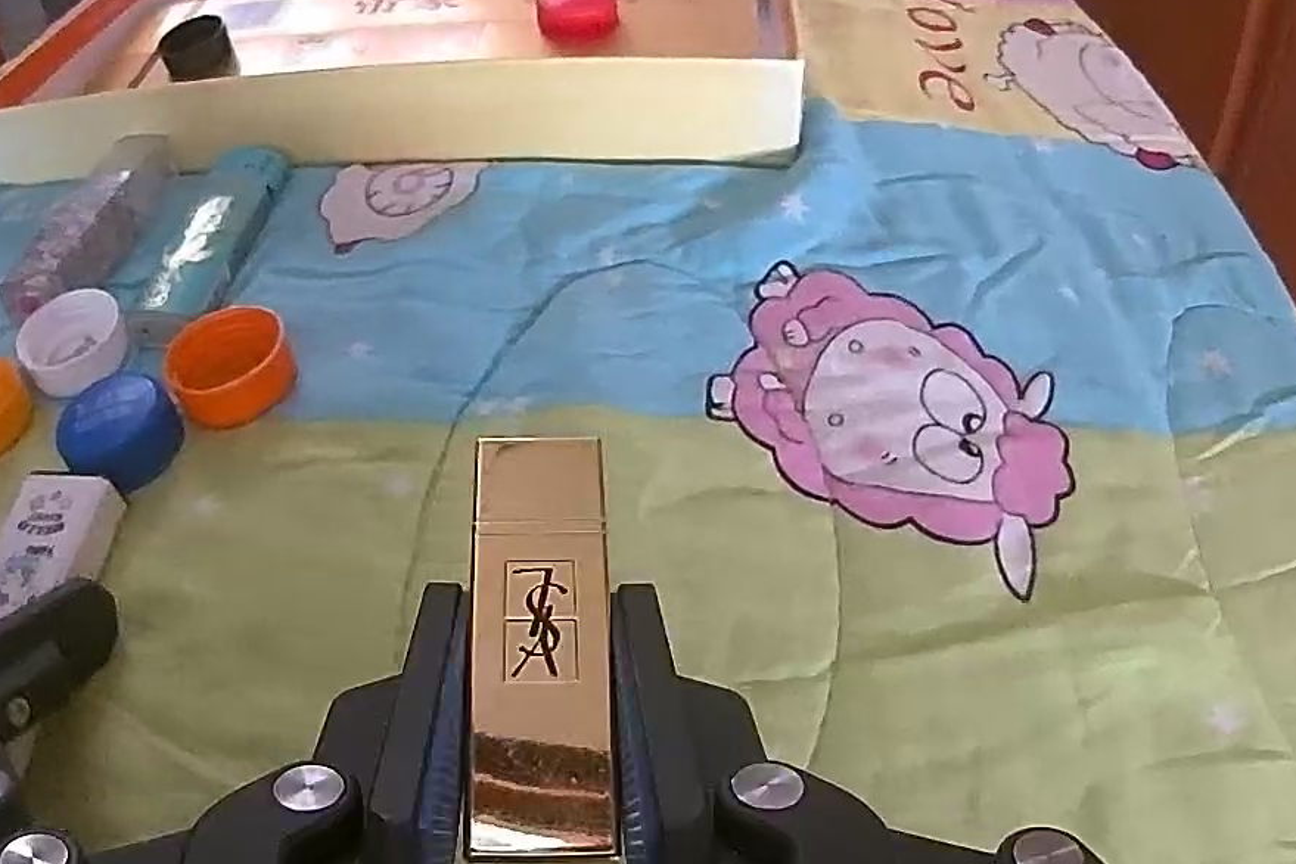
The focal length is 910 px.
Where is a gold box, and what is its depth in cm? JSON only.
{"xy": [543, 587], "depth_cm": 11.3}
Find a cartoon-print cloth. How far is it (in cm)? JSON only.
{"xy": [985, 460], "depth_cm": 17.1}
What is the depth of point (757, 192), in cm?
23.9
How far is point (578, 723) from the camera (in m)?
0.10
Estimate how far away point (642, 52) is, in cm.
30.4
